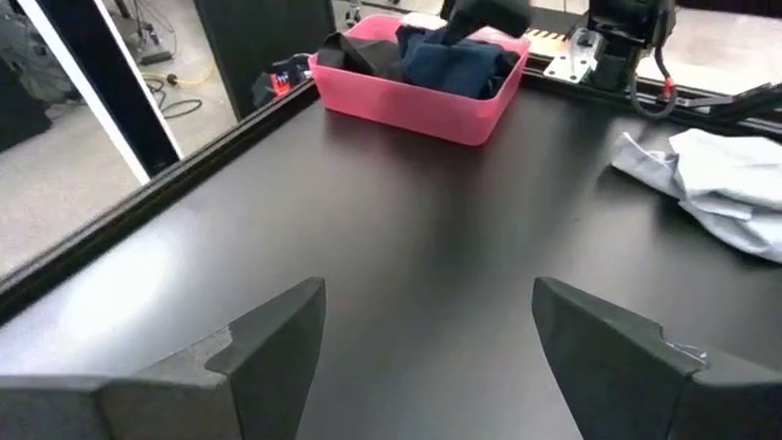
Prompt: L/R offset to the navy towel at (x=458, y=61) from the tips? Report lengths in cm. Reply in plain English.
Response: The arm's lateral step to align the jaws with the navy towel at (x=458, y=61) is 6.1 centimeters right.

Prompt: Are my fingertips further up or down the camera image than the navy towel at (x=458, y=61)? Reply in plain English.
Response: The fingertips are further down in the camera image.

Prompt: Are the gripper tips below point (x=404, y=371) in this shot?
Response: No.

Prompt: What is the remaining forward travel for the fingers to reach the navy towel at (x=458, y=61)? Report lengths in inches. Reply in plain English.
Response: The fingertips would draw level with the navy towel at (x=458, y=61) after a forward move of 15.2 inches.

